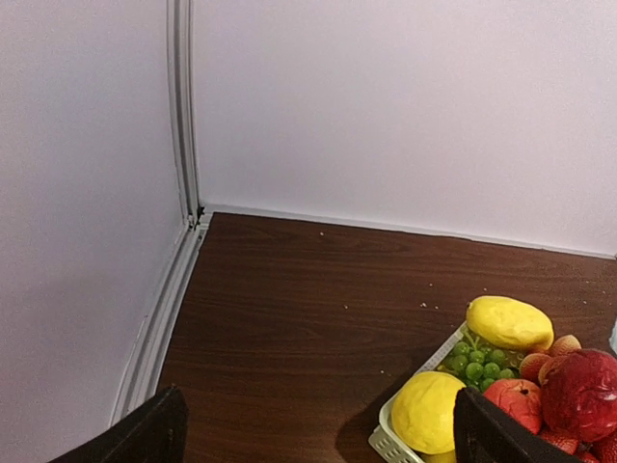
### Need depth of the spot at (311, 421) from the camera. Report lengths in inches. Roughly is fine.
13 in

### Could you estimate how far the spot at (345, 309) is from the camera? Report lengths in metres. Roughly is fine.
0.46 m

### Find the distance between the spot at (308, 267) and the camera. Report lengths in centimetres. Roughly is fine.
51 cm

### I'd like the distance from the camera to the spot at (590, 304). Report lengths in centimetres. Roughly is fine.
52 cm

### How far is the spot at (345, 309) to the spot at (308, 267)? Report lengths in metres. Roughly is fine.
0.09 m

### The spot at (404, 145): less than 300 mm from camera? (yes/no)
no

